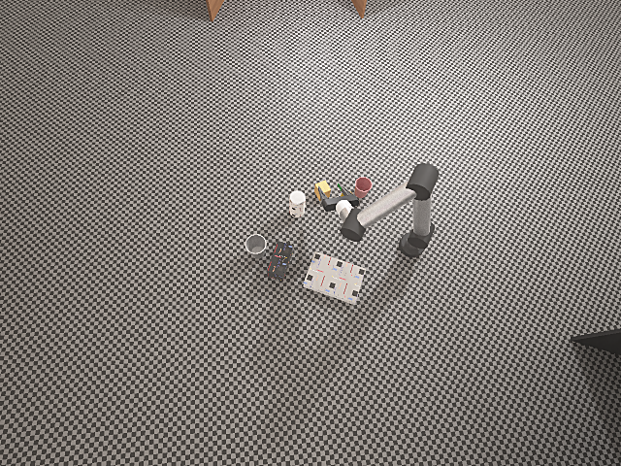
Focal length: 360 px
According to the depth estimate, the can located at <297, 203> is 1.4 m from the camera.
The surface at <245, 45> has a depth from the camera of 1.9 m.
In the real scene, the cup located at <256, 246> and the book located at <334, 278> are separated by 0.3 m, point to point.
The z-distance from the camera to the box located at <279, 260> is 1.4 m.
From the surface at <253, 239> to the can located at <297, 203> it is 0.2 m.
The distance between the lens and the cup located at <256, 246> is 1.5 m.
